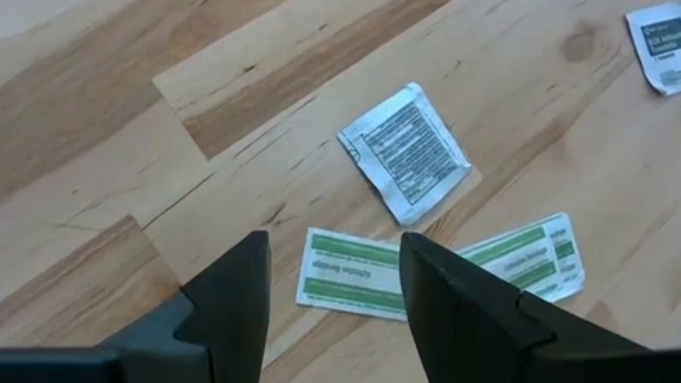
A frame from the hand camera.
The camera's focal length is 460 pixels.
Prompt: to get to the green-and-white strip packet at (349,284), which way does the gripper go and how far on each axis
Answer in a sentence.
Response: Move the gripper 1.3 cm right, 6.3 cm down and 8.5 cm forward.

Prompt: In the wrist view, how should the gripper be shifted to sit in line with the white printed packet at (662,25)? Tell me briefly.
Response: 22.3 cm right and 4.8 cm up, then it's aligned.

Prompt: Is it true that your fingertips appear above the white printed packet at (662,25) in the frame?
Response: No.

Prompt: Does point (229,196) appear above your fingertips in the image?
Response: Yes.

